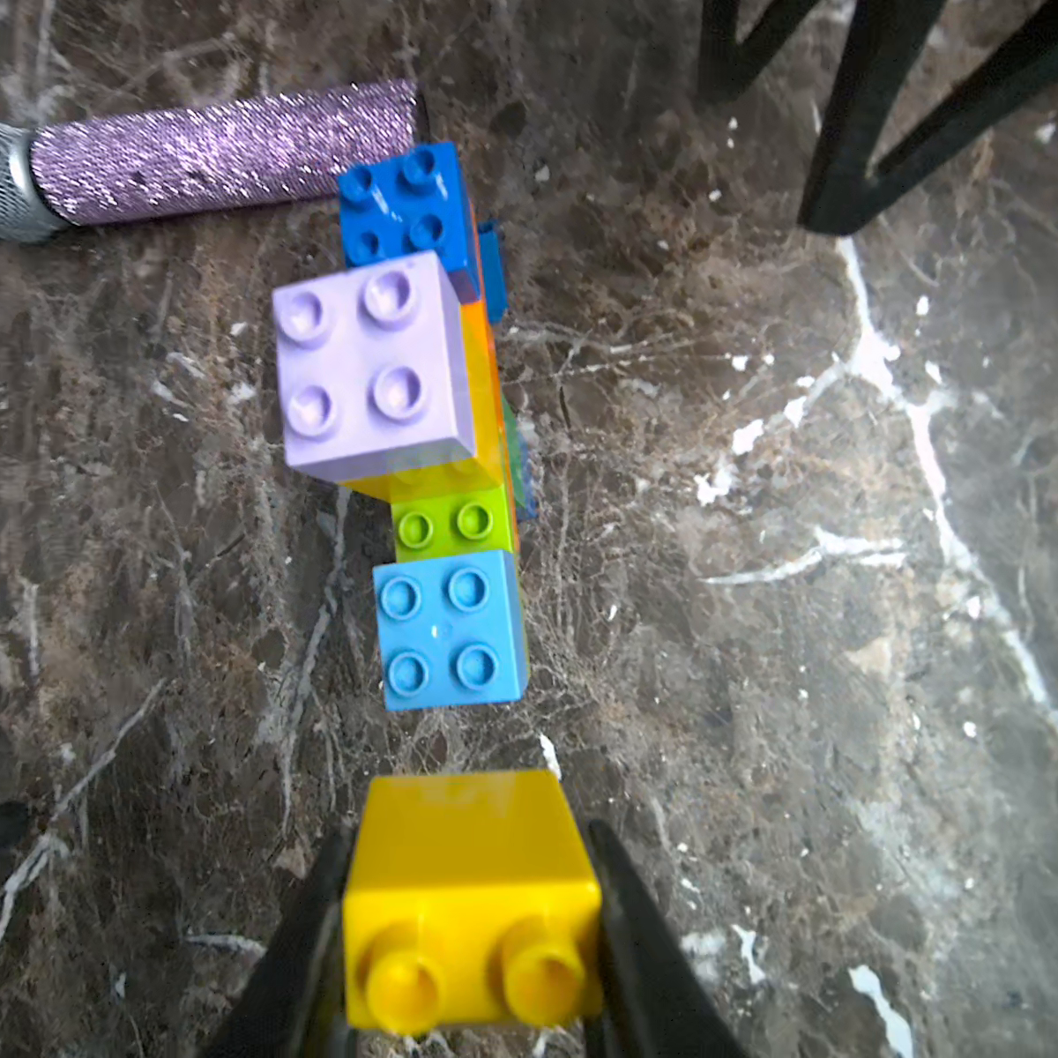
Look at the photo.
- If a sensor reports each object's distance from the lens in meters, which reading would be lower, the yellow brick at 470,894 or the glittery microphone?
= the yellow brick
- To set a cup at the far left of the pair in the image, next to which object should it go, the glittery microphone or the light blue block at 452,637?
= the glittery microphone
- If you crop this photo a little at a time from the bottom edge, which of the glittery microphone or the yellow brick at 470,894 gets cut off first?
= the yellow brick
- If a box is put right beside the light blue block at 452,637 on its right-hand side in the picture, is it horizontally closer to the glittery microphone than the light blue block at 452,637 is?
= no
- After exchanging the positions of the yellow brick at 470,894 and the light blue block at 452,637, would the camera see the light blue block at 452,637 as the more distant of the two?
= no
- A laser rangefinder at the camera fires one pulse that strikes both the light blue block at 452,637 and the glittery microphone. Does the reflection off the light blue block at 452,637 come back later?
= no
